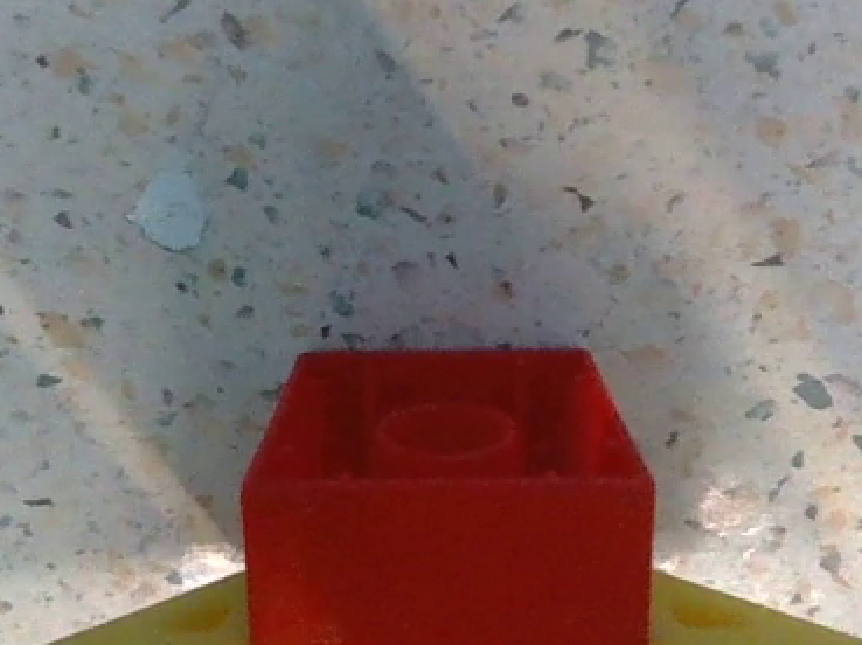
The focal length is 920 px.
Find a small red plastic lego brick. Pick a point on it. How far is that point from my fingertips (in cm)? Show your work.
Where the fingertips would meet: at (449, 620), depth ~ 9.3 cm
Small red plastic lego brick: at (449, 505), depth ~ 7.1 cm
Forward = object depth - fingertip depth = 7.1 - 9.3 = -2.2 cm
Right of the fingertips ~ 0.0 cm
Down from the fingertips ~ -1.7 cm
Distance = sqrt(forward**2 + right**2 + down**2) = sqrt((-2.2)**2 + 0.0**2 + (-1.7)**2) = 2.8 cm
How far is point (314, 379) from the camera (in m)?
0.097
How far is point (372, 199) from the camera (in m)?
0.096
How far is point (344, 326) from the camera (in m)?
0.100
